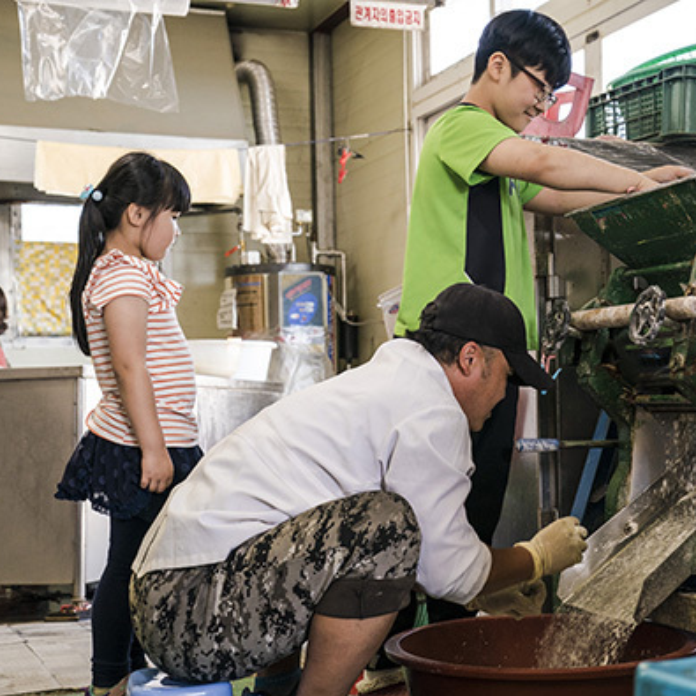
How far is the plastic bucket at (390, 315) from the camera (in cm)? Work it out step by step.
Endpoints: (399, 286), (388, 337)
True size ≈ 16.5 cm
Size in the image = √((399 - 388)² + (337 - 286)²) = 52 px
Focal length ≈ 1100 px
Distance = focal length · true size / size in the image = 1100 · 16.5 / 52 = 349.0 cm
